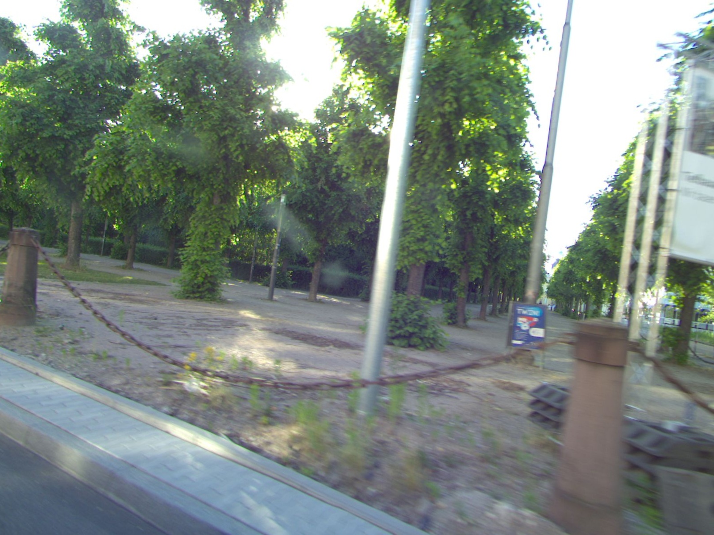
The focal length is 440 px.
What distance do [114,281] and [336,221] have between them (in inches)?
333

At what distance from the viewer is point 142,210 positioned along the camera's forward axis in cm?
2565

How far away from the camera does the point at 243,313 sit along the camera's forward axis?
1132 centimetres

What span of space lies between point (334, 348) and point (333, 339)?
1.31 metres

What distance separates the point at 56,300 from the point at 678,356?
16.2 metres

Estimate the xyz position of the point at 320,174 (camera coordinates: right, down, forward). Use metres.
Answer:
(-1.48, -3.68, 18.41)

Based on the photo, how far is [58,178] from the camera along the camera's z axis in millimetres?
16246

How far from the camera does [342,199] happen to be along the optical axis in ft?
57.6

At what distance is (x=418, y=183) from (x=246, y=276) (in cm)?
3005

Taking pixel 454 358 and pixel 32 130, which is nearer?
pixel 454 358

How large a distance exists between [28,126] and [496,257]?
19321 mm

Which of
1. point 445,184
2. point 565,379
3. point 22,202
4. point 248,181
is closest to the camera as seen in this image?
point 565,379

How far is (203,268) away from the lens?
42.1ft

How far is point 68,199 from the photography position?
56.0 ft

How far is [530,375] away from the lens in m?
7.89

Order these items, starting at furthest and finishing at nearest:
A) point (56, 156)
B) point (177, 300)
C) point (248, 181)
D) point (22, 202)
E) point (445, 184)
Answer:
point (22, 202) > point (56, 156) > point (248, 181) > point (177, 300) > point (445, 184)

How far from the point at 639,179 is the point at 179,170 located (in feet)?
38.3

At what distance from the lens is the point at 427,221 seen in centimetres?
973

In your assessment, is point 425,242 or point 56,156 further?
point 56,156

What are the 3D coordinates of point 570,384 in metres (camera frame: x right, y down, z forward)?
(3.77, 1.98, 7.49)

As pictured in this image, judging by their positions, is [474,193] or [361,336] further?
[474,193]

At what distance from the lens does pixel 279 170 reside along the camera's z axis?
13.4m

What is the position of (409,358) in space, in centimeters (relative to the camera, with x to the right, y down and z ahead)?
(95, 159, 787)
